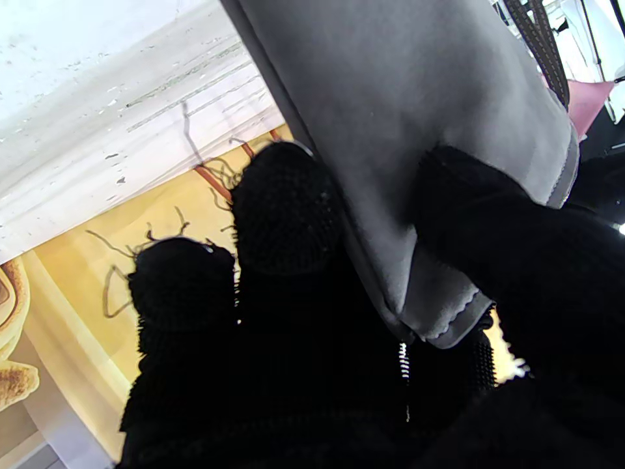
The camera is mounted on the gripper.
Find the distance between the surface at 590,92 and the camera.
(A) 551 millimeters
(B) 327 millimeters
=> B
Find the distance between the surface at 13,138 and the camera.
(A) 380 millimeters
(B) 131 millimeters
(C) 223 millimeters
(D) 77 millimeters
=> C
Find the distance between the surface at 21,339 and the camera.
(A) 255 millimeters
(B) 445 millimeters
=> B
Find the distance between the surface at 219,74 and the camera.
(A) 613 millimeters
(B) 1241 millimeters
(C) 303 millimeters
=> C
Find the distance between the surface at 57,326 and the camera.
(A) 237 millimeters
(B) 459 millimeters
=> B
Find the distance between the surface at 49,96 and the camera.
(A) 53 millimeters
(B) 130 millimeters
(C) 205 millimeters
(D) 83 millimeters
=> C
